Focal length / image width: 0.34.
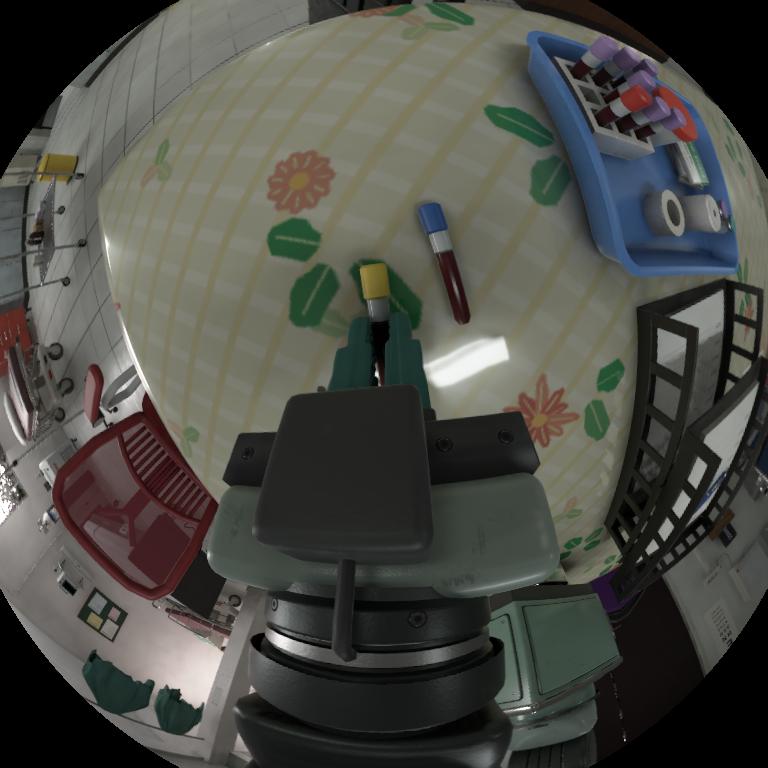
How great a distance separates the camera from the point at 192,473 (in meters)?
0.645

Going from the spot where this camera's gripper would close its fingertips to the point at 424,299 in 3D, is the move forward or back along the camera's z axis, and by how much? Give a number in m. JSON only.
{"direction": "forward", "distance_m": 0.019}

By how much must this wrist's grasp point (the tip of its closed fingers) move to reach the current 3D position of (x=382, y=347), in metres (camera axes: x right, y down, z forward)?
(0.000, 0.008, -0.003)

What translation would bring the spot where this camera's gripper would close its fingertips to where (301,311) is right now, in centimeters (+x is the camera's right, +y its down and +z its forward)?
(-6.0, -2.4, 2.6)

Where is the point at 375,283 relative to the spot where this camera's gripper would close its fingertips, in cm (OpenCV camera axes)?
(-0.4, -2.5, -2.0)

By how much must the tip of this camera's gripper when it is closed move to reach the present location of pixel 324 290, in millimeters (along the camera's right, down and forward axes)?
(-41, -37, 20)

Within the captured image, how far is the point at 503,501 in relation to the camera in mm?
53

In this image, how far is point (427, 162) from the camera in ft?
0.441

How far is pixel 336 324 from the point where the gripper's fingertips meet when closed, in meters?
0.046

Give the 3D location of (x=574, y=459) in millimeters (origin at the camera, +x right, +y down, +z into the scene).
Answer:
(204, 81, 221)

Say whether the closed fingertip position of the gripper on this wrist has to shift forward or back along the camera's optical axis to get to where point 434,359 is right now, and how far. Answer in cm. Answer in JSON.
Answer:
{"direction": "forward", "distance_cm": 3.5}

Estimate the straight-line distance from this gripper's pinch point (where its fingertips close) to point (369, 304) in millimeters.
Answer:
20

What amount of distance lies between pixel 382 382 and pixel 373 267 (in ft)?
0.227

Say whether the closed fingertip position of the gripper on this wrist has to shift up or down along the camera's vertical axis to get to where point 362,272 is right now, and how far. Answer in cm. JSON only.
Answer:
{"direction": "up", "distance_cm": 3.2}

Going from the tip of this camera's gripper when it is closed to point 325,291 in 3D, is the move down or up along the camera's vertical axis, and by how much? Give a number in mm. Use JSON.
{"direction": "up", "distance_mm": 36}

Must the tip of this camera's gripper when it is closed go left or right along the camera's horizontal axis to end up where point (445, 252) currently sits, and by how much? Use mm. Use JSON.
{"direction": "right", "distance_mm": 40}

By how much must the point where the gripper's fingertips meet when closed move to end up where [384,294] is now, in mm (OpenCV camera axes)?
(1, -20, -16)

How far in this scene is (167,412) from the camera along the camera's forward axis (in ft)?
0.759
